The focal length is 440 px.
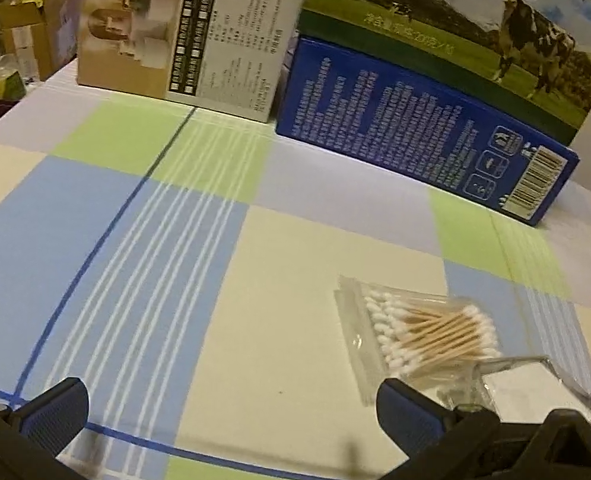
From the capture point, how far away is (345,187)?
34.6 cm

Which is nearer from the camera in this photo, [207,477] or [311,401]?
[207,477]

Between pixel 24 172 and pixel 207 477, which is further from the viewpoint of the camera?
pixel 24 172

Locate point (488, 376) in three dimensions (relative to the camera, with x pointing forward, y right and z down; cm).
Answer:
(20.8, 10.3, 6.8)

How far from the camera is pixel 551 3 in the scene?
0.907ft

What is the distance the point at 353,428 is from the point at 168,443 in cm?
8.6

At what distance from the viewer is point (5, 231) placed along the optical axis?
0.214 meters

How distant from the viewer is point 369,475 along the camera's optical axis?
179mm

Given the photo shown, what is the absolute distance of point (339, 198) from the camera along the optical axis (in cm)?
33.0

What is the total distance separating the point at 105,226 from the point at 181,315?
0.076 m

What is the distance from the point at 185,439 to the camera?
0.547 ft

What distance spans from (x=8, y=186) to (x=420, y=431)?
0.268m

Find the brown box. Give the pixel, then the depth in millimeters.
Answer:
(186, 47), 335 millimeters

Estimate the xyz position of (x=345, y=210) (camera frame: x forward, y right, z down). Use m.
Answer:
(0.320, 0.036, -0.021)

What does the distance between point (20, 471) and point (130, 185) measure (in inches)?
9.27

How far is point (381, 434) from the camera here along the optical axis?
0.196 m

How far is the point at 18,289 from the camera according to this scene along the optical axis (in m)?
0.191

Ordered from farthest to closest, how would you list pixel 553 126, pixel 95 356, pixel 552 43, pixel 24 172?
pixel 553 126 → pixel 552 43 → pixel 24 172 → pixel 95 356
